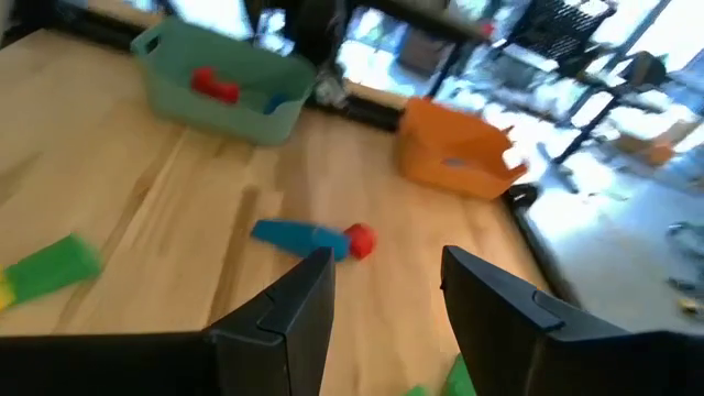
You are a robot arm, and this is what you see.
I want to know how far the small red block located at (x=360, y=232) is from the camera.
Around 39.5 cm.
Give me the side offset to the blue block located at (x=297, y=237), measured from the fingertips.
Estimate: 7.3 cm left.
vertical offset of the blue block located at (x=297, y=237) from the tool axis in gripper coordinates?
Move the gripper 10.7 cm down.
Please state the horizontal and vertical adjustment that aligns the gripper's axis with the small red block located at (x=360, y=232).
Move 1.0 cm left and 11.7 cm down.
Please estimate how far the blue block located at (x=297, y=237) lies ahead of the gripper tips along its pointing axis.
23.0 cm.
